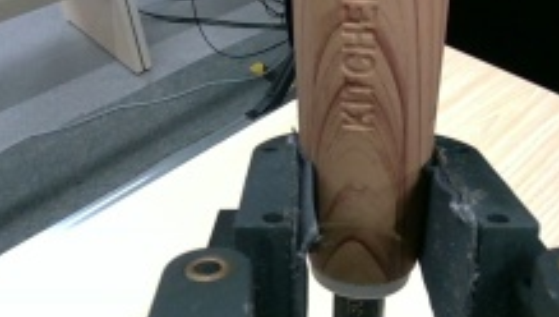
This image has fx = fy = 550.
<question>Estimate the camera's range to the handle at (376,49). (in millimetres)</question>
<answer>86 mm</answer>
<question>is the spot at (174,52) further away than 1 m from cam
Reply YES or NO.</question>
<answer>YES</answer>
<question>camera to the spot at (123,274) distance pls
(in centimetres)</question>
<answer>46.7 cm</answer>
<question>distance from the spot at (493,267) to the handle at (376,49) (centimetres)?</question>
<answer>3.7 cm</answer>
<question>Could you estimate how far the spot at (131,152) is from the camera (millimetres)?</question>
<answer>1606 mm</answer>
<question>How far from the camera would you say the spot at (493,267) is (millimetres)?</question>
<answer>75 mm</answer>
